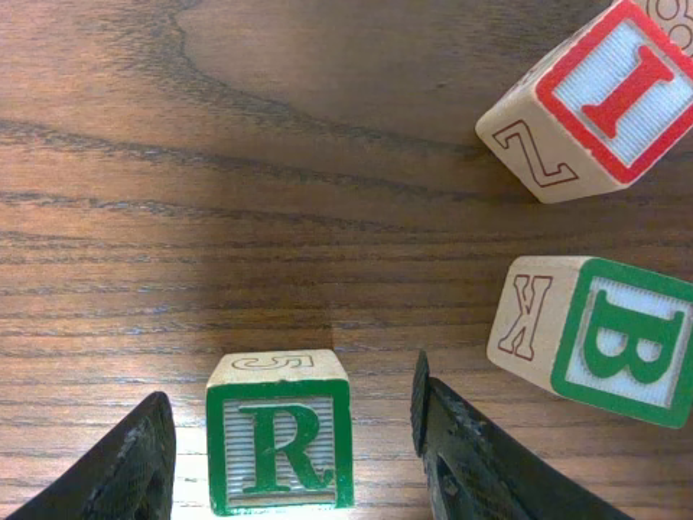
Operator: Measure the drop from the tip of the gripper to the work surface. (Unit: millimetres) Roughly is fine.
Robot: I'd estimate 32 mm.
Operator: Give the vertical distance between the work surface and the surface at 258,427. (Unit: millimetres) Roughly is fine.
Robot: Its height is 31 mm.
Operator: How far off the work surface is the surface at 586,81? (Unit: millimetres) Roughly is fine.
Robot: Its height is 32 mm.
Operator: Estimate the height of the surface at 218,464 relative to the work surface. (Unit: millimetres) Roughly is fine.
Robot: It's 31 mm up.
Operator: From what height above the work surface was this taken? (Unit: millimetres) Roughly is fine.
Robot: It's 127 mm up.
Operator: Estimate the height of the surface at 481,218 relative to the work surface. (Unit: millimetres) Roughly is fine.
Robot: Its height is 0 mm.
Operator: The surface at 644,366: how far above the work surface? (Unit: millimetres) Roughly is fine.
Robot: Its height is 32 mm.
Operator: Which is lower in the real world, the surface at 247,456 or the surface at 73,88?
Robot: The surface at 73,88 is lower.
